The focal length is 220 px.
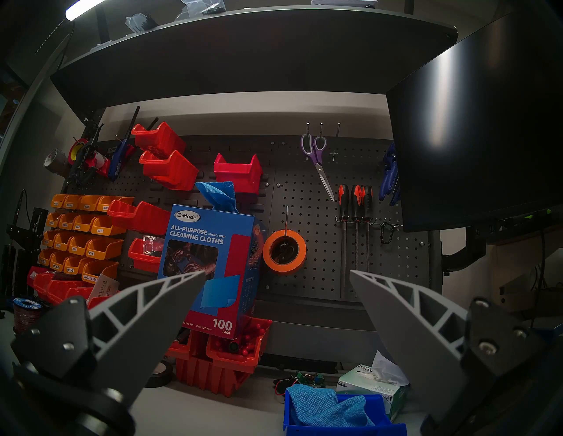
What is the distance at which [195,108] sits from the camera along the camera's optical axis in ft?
3.024

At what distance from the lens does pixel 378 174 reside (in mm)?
628

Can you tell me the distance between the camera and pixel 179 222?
427 mm

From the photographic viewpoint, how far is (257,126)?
2.795 feet

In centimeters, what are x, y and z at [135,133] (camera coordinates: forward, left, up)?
(58.9, 42.5, 24.7)

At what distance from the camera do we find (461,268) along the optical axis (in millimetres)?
455

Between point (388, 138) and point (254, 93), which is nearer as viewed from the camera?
point (388, 138)

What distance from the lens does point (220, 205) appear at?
1.589 ft

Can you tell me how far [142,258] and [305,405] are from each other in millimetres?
453

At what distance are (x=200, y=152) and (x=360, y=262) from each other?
0.622m

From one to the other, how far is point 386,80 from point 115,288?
1074 millimetres

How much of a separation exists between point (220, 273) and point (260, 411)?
290mm

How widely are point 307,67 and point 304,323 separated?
0.758 meters

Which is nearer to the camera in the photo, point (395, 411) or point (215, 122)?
point (395, 411)

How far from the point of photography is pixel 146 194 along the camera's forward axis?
2.328ft

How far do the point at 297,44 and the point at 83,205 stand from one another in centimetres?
86.6

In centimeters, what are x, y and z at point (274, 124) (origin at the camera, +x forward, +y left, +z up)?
(84.5, 1.2, 36.9)

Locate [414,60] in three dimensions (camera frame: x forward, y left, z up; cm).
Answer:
(53.4, -40.5, 46.0)

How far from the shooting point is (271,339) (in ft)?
1.686

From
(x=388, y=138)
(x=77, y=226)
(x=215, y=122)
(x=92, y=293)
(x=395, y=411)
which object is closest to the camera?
(x=395, y=411)

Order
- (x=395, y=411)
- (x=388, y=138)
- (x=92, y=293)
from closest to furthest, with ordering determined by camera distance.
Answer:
1. (x=395, y=411)
2. (x=92, y=293)
3. (x=388, y=138)

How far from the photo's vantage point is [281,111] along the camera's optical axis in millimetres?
858

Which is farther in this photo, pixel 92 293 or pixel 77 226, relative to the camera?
pixel 77 226
